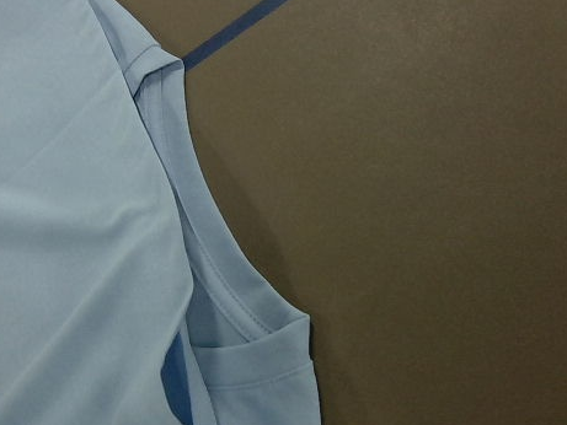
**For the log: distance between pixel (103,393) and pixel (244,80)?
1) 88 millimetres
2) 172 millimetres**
2)

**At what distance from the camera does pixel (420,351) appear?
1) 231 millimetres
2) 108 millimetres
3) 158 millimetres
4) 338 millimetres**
1)

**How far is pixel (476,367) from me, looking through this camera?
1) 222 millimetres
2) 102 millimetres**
1)

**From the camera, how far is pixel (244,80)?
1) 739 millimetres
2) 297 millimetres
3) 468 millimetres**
2)

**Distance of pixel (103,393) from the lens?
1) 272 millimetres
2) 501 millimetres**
1)

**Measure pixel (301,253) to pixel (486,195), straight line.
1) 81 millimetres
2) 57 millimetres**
1)

